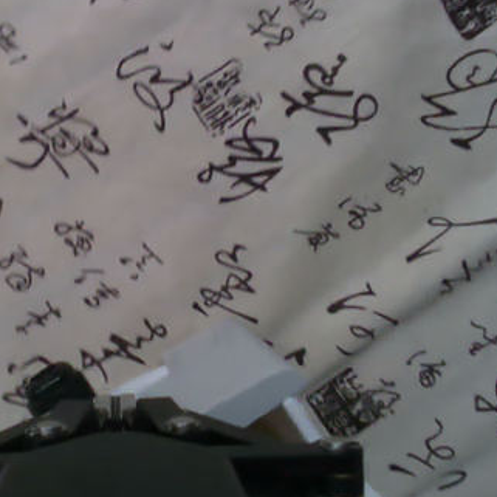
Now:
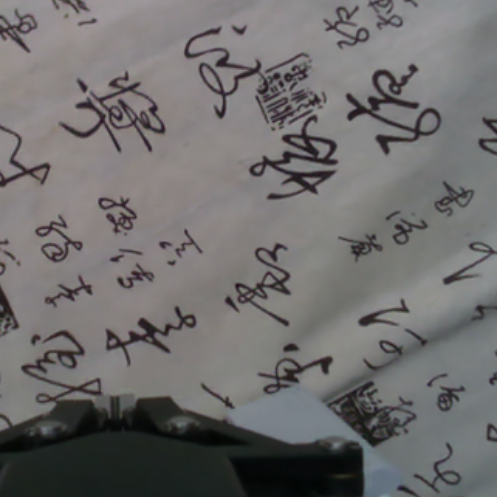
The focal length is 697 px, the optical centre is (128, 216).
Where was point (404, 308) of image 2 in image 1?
[370, 291]
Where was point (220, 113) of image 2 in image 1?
[160, 128]
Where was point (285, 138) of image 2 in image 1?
[227, 143]
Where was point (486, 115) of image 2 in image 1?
[425, 92]
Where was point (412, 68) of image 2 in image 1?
[341, 58]
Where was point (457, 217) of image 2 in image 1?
[410, 195]
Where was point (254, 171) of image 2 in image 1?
[202, 178]
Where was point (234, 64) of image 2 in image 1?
[167, 79]
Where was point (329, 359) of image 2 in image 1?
[302, 351]
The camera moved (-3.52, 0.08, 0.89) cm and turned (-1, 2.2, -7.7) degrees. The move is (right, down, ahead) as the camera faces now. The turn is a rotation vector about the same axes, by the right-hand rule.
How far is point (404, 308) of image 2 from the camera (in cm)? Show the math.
In image 1: (370, 291)
Lens distortion: small
Corrected for the turn = (370, 291) rotated by (1, -2.2, 7.7) degrees = (329, 307)
Disparity in x = 329 - 404 = -75 px
Pixels from centre = 329 - 128 = 201 px
Depth = (focal length * move right - pixels from centre * move ahead) / disparity = (697 * (-3.52) - 201 * 0.89) / (-75) = (-2453.44 - 178.89) / (-75) = -2632.33 / (-75) = 35.1 cm
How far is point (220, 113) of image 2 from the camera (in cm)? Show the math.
In image 1: (160, 128)
Lens distortion: small
Corrected for the turn = (160, 128) rotated by (1, -2.2, 7.7) degrees = (146, 119)
Disparity in x = 146 - 220 = -74 px
Pixels from centre = 146 - 128 = 18 px
Depth = (focal length * move right - pixels from centre * move ahead) / disparity = (697 * (-3.52) - 18 * 0.89) / (-74) = (-2453.44 - 16.02) / (-74) = -2469.46 / (-74) = 33.4 cm
